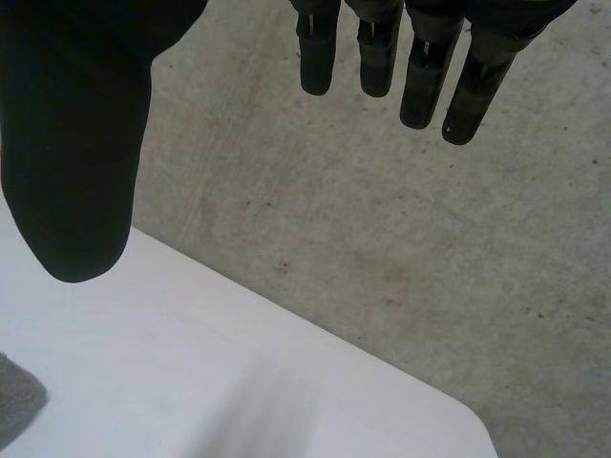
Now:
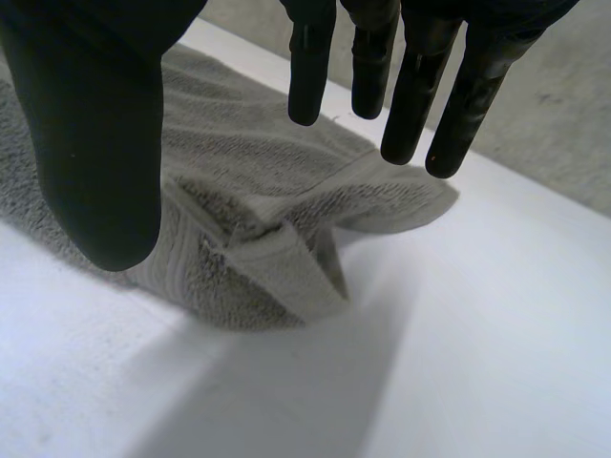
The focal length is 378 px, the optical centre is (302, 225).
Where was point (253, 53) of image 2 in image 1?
[152, 251]
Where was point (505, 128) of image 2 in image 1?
[364, 322]
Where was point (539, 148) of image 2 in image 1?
[390, 338]
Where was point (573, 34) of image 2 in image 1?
[401, 261]
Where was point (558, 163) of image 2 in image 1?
[405, 350]
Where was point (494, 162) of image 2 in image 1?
[358, 348]
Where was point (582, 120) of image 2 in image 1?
[416, 319]
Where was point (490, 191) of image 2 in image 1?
[353, 390]
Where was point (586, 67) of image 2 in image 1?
[413, 283]
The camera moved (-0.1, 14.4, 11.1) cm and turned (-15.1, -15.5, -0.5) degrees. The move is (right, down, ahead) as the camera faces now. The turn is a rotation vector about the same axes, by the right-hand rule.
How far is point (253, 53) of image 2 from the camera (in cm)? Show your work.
Same point in image 1: (152, 251)
Lens distortion: small
Corrected for the turn = (152, 251) rotated by (15.1, 15.5, 0.5) degrees = (261, 151)
Disparity in y = 151 - 53 = 98 px
Pixels from centre = 151 - 225 = -74 px
Depth = (focal length * move down - pixels from centre * move ahead) / disparity = (378 * 14.4 - (-74) * 11.1) / 98 = (5443.2 - (-821.4)) / 98 = 6264.6 / 98 = 63.9 cm
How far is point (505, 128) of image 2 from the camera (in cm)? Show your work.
Same point in image 1: (364, 322)
Lens distortion: small
Corrected for the turn = (364, 322) rotated by (15.1, 15.5, 0.5) degrees = (473, 225)
Disparity in y = 225 - 128 = 97 px
Pixels from centre = 225 - 225 = 0 px
Depth = (focal length * move down - pixels from centre * move ahead) / disparity = (378 * 14.4 - 0 * 11.1) / 97 = (5443.2 - 0) / 97 = 5443.2 / 97 = 56.1 cm
